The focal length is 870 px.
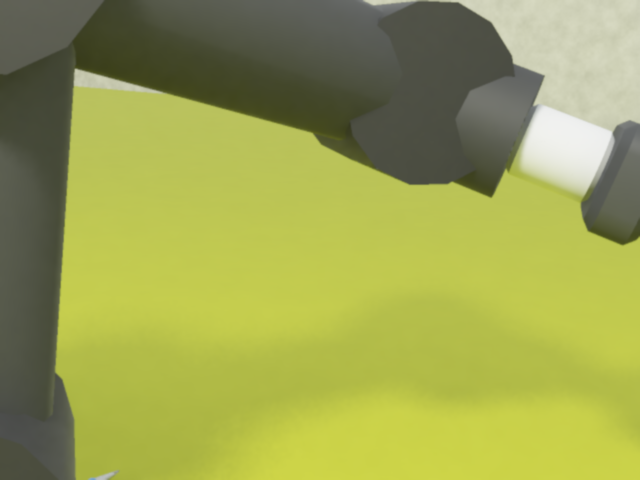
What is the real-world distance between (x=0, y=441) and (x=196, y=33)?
0.17 metres

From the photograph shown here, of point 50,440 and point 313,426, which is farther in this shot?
point 313,426

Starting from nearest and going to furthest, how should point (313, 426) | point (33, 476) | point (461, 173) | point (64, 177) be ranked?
point (33, 476) < point (64, 177) < point (461, 173) < point (313, 426)

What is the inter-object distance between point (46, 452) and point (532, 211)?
1.35 meters

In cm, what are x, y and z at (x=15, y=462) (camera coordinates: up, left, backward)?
(-7.7, 10.5, -30.2)

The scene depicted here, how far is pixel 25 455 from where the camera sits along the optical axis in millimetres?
302

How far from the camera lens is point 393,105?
42.7 cm

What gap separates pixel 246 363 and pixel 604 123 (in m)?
2.81

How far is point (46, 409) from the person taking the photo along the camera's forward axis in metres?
0.34

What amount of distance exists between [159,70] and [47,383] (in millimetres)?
130

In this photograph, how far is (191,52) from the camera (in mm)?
345

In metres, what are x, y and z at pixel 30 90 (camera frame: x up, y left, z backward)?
(0.051, 0.098, -0.297)

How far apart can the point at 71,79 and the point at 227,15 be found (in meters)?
0.07

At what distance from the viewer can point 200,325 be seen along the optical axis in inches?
34.14

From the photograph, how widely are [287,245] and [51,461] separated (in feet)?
3.01

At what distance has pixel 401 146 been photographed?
0.43 meters

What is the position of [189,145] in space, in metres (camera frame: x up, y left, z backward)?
(0.256, 0.354, -2.366)

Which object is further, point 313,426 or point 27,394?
point 313,426

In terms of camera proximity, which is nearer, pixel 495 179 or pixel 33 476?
pixel 33 476

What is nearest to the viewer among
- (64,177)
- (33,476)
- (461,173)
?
(33,476)

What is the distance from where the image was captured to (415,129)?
0.43m

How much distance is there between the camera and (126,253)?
114.7cm

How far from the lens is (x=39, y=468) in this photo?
304mm
